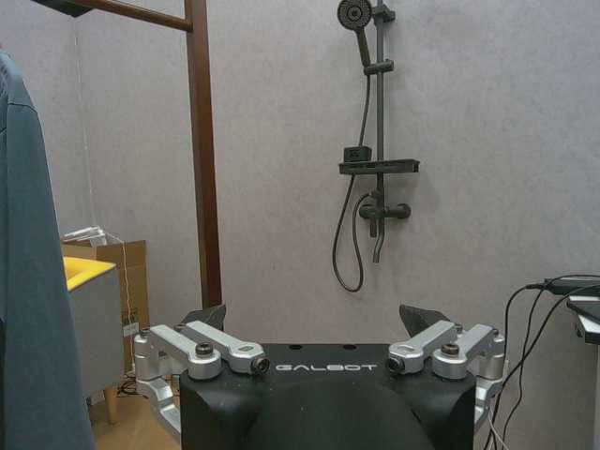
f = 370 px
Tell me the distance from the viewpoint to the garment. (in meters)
0.47 m

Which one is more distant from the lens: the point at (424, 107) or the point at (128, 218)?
the point at (128, 218)

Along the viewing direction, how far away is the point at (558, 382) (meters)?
1.17 m

